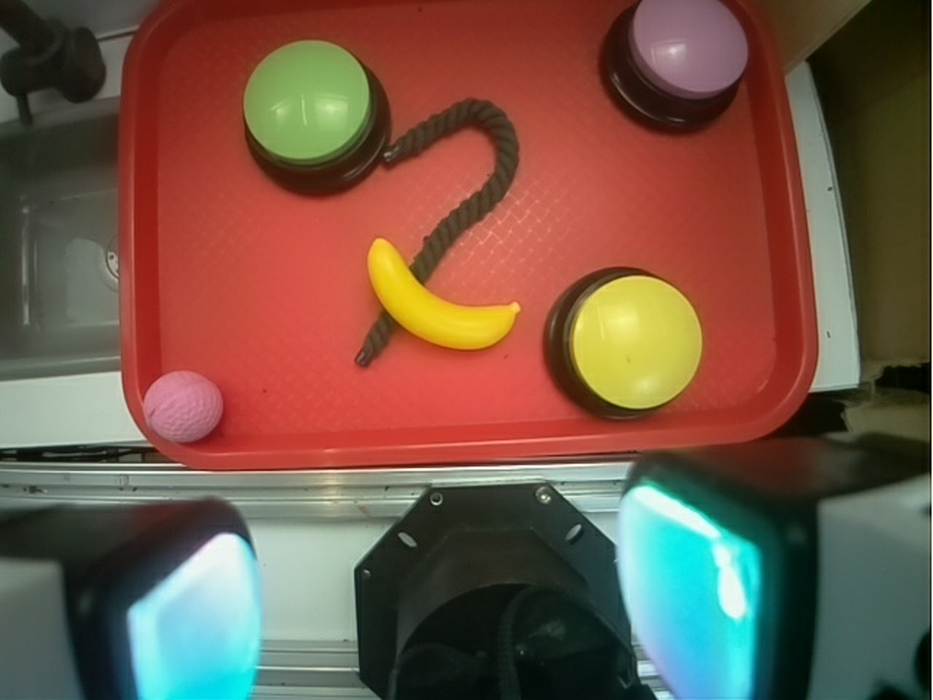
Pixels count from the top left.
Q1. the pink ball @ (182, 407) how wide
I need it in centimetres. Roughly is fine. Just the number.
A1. 4

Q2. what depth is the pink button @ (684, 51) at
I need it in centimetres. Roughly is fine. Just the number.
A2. 26

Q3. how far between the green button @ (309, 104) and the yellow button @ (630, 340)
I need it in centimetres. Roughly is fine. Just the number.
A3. 21

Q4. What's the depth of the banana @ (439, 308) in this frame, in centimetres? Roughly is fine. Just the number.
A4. 26

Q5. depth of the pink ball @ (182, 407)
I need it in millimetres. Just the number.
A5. 248

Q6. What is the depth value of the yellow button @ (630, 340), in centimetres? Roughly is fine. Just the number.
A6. 25

